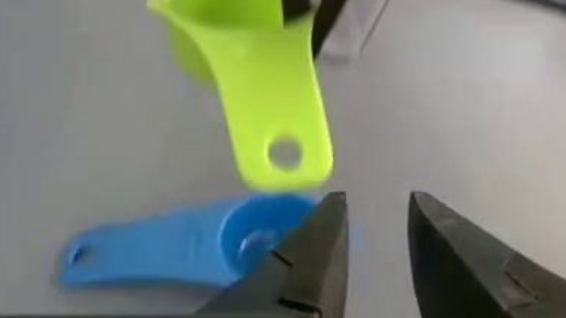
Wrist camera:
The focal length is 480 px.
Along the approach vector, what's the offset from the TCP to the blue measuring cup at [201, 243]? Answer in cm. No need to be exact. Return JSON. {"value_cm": 10}
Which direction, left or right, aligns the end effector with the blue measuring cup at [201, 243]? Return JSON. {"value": "left"}
